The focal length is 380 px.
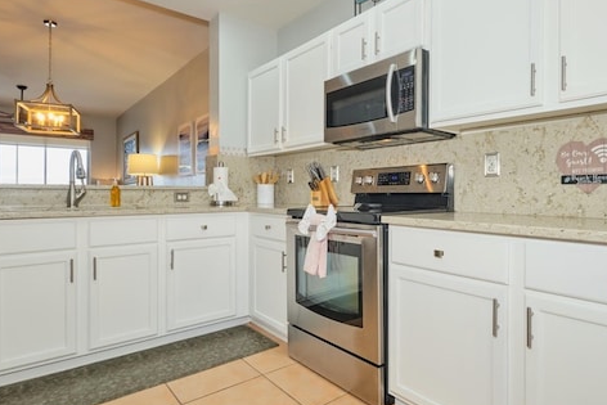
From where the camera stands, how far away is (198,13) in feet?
10.4

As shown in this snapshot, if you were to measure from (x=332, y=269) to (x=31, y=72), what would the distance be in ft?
18.4

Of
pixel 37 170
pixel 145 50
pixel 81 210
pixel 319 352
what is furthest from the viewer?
pixel 37 170

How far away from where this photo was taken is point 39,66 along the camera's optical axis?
202 inches

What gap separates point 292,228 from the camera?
2.30 meters

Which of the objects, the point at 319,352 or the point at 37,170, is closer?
the point at 319,352

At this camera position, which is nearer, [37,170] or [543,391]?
[543,391]

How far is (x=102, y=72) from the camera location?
17.6 ft

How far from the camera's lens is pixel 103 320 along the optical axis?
7.80 ft

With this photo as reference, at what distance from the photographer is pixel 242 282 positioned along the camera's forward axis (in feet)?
9.45

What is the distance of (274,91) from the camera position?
9.59 feet

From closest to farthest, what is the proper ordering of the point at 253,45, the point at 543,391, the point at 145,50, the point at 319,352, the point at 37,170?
the point at 543,391 < the point at 319,352 < the point at 253,45 < the point at 145,50 < the point at 37,170

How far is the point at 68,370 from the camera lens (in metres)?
2.30

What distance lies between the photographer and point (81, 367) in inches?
92.3

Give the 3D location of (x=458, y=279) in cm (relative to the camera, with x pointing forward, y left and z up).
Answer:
(144, -60, -29)

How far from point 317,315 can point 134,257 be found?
120 centimetres

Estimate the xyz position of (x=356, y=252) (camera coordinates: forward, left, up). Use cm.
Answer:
(182, -26, -24)

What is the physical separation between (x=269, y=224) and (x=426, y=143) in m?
1.16

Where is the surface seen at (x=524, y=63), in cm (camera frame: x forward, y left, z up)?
(143, -89, 56)

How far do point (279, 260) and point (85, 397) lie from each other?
1.20 meters

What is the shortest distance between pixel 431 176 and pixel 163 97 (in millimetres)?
4823

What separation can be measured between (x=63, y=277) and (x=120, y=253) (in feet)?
0.97

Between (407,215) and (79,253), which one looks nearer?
(407,215)
